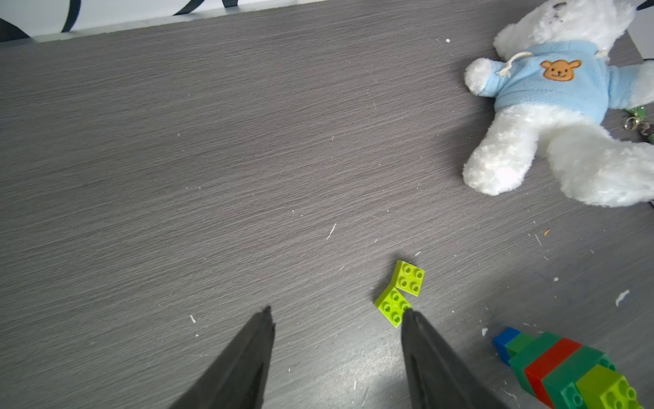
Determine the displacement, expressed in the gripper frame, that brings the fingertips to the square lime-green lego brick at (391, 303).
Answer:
right: 7.2 centimetres, down: 14.5 centimetres, forward: 13.1 centimetres
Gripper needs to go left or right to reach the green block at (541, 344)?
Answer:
right
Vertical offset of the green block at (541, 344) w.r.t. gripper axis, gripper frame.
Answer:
down: 17.3 centimetres
